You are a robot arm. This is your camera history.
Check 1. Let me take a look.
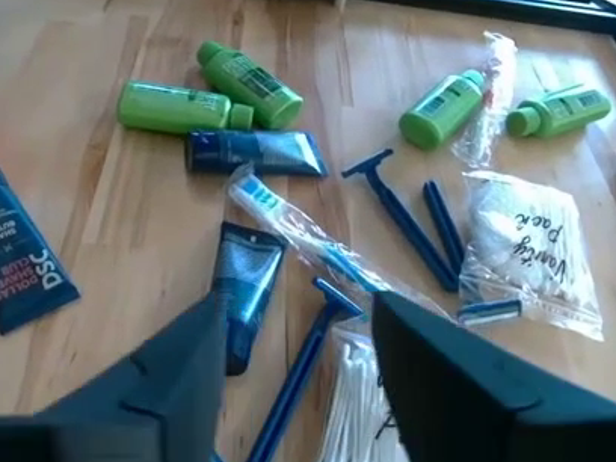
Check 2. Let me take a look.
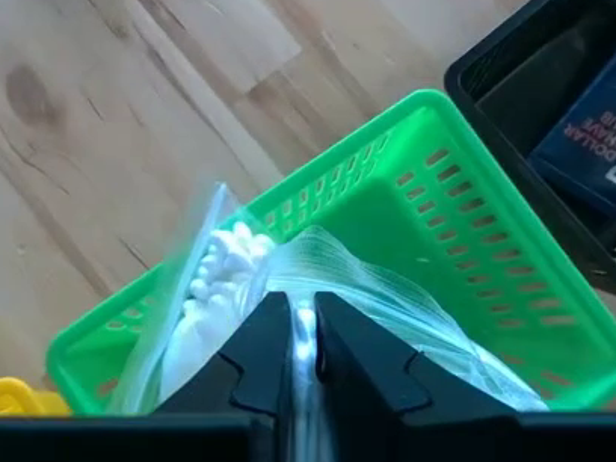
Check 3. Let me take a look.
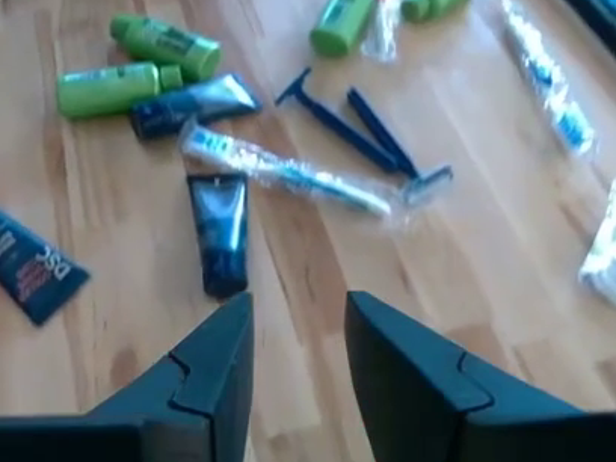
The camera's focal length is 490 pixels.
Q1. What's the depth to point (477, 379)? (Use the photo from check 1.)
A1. 2.7 inches

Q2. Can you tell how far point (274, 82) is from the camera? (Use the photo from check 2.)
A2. 8.5 inches

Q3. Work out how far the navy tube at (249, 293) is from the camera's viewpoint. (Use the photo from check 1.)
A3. 11.1 inches

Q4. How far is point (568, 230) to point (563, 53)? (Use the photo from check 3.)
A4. 7.6 inches

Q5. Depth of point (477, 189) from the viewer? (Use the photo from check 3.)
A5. 15.2 inches

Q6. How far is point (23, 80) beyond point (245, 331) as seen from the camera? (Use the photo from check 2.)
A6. 4.7 inches

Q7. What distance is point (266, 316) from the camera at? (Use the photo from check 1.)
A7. 11.7 inches

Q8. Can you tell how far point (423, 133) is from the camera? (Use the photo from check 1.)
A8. 15.4 inches

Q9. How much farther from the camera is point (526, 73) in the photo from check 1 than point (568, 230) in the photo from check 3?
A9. 4.7 inches

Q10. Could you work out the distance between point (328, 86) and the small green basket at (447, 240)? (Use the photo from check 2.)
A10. 3.3 inches

